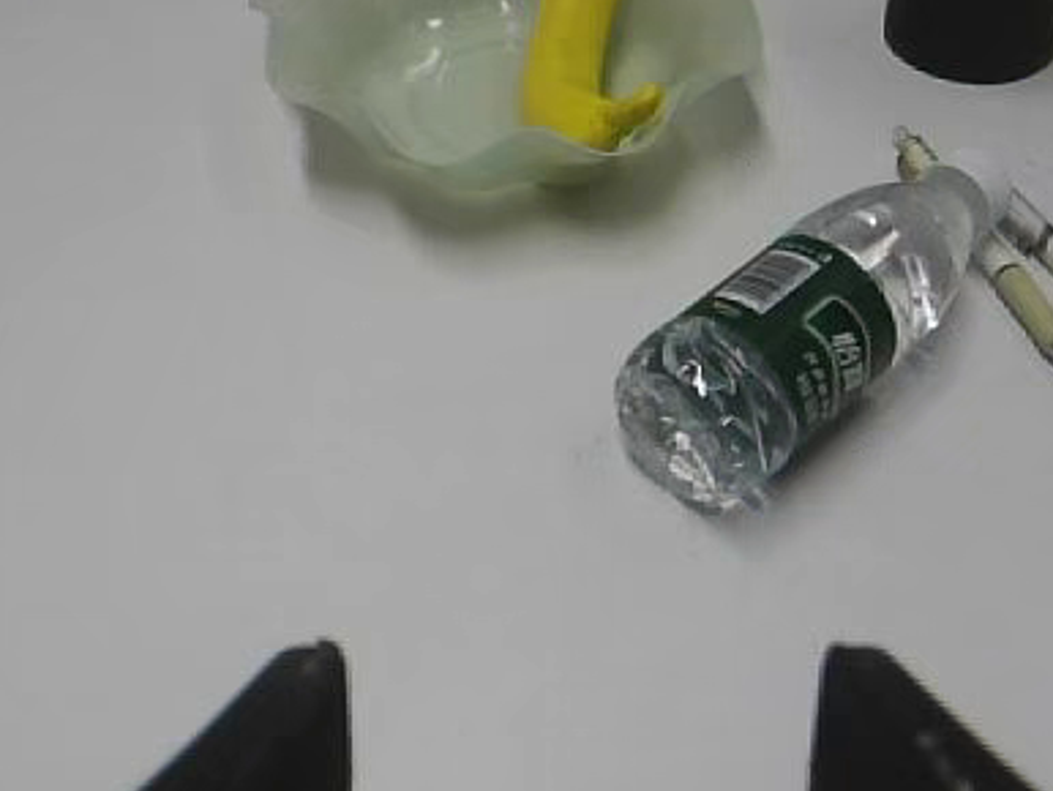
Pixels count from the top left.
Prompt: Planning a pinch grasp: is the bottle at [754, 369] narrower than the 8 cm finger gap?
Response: Yes.

